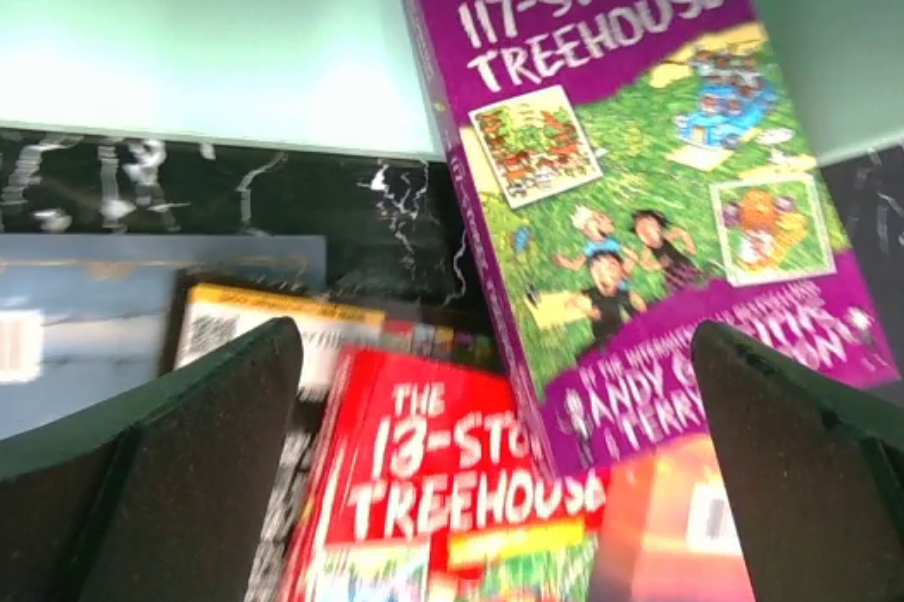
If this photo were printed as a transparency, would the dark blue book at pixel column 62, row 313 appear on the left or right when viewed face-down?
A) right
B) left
A
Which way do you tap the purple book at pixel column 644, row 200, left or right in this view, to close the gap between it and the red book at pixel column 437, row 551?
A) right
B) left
B
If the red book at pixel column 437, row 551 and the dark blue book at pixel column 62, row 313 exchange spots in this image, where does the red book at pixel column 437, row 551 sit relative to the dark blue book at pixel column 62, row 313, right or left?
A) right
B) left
B
